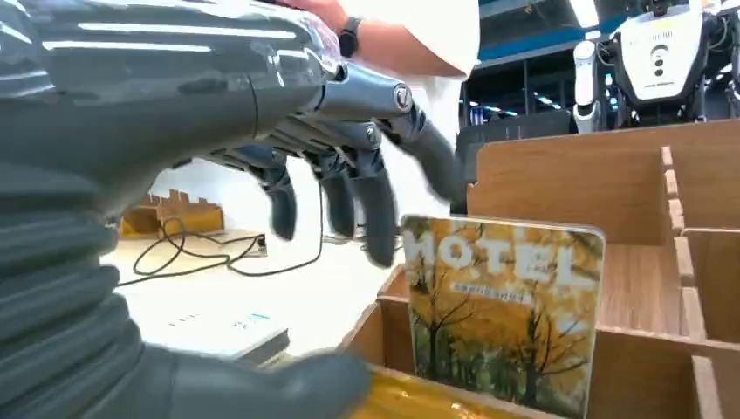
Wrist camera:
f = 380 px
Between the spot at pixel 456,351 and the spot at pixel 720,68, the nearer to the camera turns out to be the spot at pixel 456,351.
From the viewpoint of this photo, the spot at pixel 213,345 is 9 inches away.
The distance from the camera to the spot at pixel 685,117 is 68 inches.
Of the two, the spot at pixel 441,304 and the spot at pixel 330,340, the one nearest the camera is the spot at pixel 441,304.
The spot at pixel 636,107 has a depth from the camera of 70 inches.
